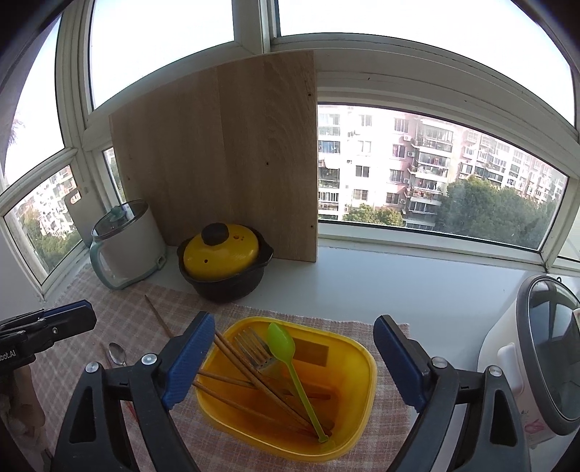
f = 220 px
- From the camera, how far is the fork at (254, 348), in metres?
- ~0.197 metres.
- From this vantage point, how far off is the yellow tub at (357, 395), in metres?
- ~0.166 metres.
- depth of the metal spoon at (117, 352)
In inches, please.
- ~11.3 inches.
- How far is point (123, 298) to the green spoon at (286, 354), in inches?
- ~17.6 inches.
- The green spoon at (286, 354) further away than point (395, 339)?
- Yep.
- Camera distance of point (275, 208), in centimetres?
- ~43.5 centimetres.
